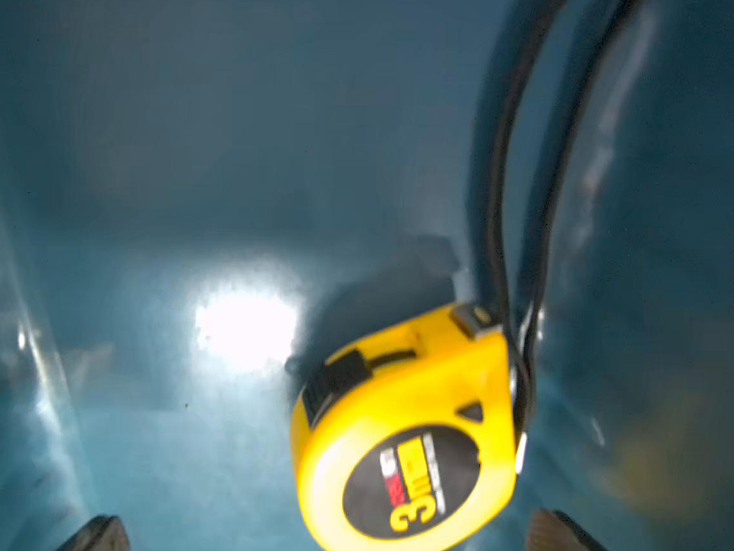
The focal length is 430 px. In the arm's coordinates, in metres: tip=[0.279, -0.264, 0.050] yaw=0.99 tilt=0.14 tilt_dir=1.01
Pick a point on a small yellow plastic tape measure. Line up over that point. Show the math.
Small yellow plastic tape measure: pixel (405, 453)
Going straight down, the gripper lands at: (304, 502)
Gap right in the picture ≈ 0.023 m
Gap up in the picture ≈ 0.012 m
Picture right, in the arm's axes = (cos(yaw), sin(yaw)) = (cos(0.99), sin(0.99)) = (0.549, 0.836)
Picture up, in the arm's axes = (-sin(yaw), cos(yaw)) = (-0.836, 0.549)
Move = gap right * picture right + gap up * picture up = 0.023 * (0.549, 0.836) + 0.012 * (-0.836, 0.549) = (0.003, 0.026) m
Goal = tip + move = (0.279, -0.264) + (0.003, 0.026) = (0.282, -0.238) m
Distance to move = sqrt(0.003^2 + 0.026^2) = 0.026 m
Lined up before moving (within 0.02 m)? 0.026 >= 0.02, so no
